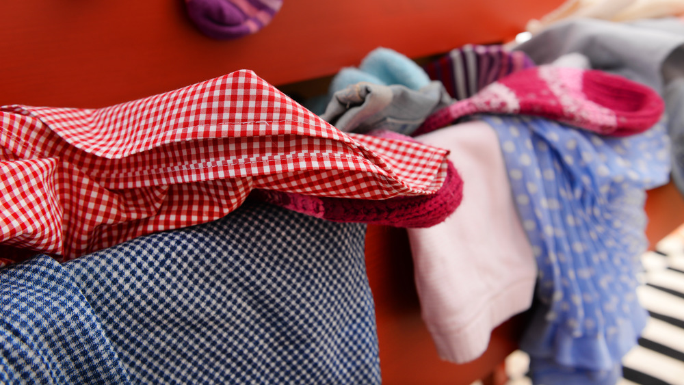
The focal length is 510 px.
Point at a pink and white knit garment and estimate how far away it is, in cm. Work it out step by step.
Location: (561, 102)
Edge pixels: (432, 114), (662, 102)
Apparent size = sqrt((662 - 432)^2 + (114 - 102)^2) = 230 px
Physical size ≈ 18.8 cm
Distance from the camera = focal length * physical size / apparent size = 510 * 18.8 / 230 = 41.7 cm
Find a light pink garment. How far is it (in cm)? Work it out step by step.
Location: (472, 250)
Edge pixels: (466, 361), (478, 123)
Apparent size = sqrt((478 - 466)^2 + (361 - 123)^2) = 238 px
Physical size ≈ 18.3 cm
Distance from the camera = focal length * physical size / apparent size = 510 * 18.3 / 238 = 39.2 cm
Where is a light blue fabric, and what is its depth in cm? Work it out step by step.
Location: (375, 74)
Edge pixels: (304, 103), (420, 66)
Apparent size = sqrt((420 - 304)^2 + (103 - 66)^2) = 122 px
Physical size ≈ 10.0 cm
Distance from the camera = focal length * physical size / apparent size = 510 * 10.0 / 122 = 41.8 cm
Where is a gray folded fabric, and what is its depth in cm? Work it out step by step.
Location: (384, 107)
Edge pixels: (321, 115), (452, 100)
Apparent size = sqrt((452 - 321)^2 + (115 - 100)^2) = 132 px
Physical size ≈ 8.9 cm
Distance from the camera = focal length * physical size / apparent size = 510 * 8.9 / 132 = 34.4 cm
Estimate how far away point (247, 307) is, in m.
0.292
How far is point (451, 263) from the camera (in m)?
0.376
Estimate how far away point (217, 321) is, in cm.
28.3
